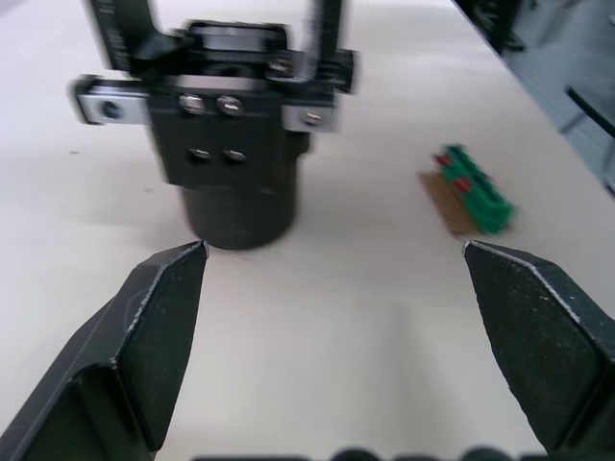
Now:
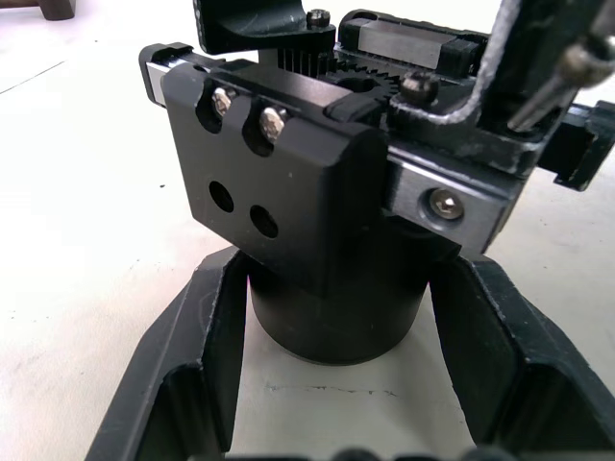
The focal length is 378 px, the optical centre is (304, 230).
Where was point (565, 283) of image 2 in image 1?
[370, 186]
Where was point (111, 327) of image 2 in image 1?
[58, 252]
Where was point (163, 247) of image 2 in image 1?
[88, 197]
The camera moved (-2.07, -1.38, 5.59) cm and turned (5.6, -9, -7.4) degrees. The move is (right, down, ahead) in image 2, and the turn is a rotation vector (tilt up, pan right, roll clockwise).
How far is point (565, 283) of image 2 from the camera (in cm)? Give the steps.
In image 1: (370, 186)
Lens distortion: too large to triangulate
Depth by eye ~ 11.3 cm
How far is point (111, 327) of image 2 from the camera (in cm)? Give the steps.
In image 1: (58, 252)
Lens distortion: small
Without the rotation = (58, 252) rotated by (-5.6, 9, 7.4) degrees = (131, 260)
Disparity in y = 260 - 327 = -67 px
Pixels from centre = 260 - 230 = 30 px
Depth = (focal length * move down - pixels from centre * move ahead) / disparity = (378 * (-1.38) - 30 * 5.59) / (-67) = (-521.64 - 167.7) / (-67) = -689.34 / (-67) = 10.3 cm
